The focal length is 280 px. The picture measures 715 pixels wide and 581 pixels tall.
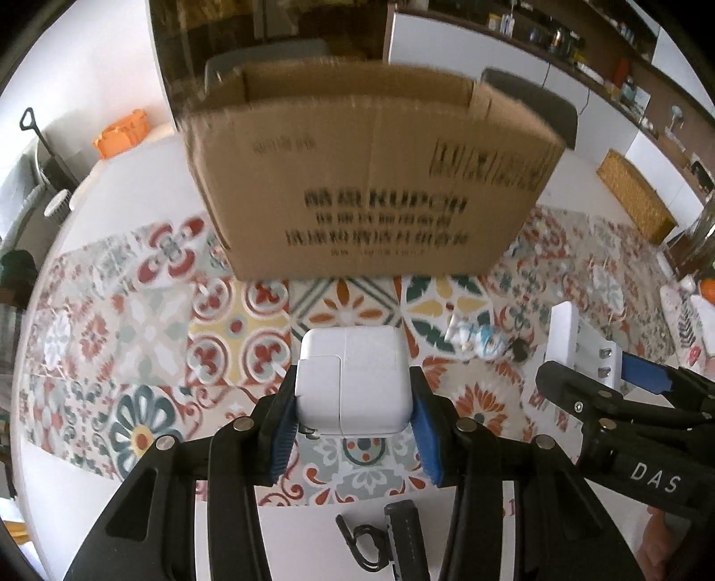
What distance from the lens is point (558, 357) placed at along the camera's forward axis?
4.69 inches

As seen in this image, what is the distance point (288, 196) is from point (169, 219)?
0.740 ft

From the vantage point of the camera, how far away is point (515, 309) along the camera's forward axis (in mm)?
233

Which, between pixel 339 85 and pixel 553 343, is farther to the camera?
pixel 339 85

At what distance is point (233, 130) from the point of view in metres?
0.104

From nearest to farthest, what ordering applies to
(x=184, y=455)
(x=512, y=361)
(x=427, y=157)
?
(x=184, y=455)
(x=427, y=157)
(x=512, y=361)

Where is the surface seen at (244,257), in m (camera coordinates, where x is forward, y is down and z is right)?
(0.192, -0.035, -0.082)

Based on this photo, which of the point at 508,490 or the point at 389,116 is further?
the point at 508,490

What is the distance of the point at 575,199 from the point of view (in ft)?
1.168

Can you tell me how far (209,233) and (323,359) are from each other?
234 millimetres

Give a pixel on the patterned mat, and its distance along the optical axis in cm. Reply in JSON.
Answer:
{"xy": [148, 322], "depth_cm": 20.4}

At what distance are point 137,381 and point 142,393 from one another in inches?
0.49

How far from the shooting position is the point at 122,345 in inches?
7.48

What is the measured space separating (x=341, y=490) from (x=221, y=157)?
21.6 centimetres

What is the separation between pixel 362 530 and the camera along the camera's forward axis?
13.8 centimetres

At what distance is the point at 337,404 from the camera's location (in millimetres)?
92

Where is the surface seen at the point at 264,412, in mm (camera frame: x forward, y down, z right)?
(81, 35, -29)

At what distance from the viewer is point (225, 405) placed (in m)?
0.179
